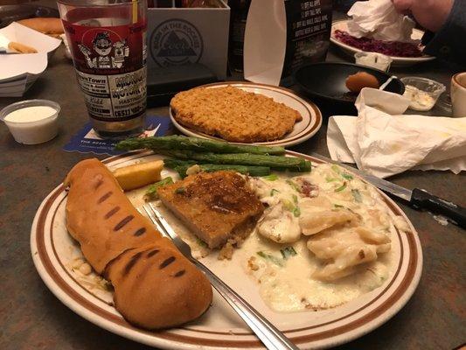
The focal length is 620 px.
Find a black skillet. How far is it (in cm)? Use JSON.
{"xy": [335, 80], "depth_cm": 79.8}
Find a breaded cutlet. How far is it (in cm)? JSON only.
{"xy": [234, 114], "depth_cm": 67.9}
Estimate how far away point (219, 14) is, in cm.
74.4
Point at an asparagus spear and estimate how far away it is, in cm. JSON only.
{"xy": [194, 145], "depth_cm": 60.6}
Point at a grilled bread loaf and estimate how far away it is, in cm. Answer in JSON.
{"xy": [132, 252], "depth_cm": 47.6}
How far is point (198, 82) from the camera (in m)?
0.755
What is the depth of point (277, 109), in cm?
70.2
